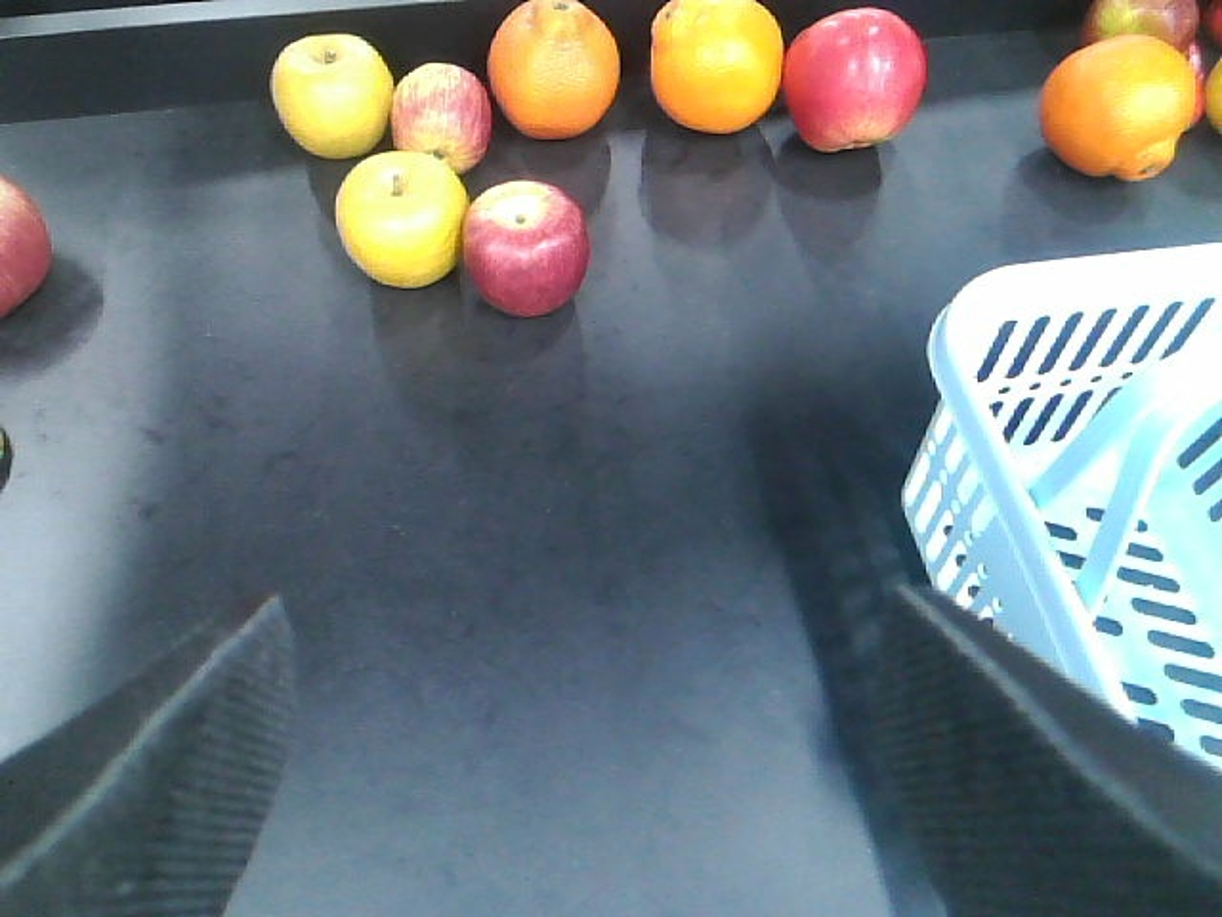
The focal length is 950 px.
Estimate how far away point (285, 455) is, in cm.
53.1
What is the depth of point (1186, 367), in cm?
29.8
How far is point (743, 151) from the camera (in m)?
0.68
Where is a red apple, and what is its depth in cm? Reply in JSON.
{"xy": [854, 75], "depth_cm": 61.2}
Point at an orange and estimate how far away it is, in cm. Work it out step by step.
Pixel: (554, 56)
Opposite edges: (489, 69), (619, 69)
Span in the image = 619 − 489 = 130 px
True span ≈ 8.9 cm
Distance from the camera = focal length × true span ÷ span in the image = 950 × 8.9 ÷ 130 = 65.0 cm
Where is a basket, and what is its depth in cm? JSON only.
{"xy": [1062, 488], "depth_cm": 34.9}
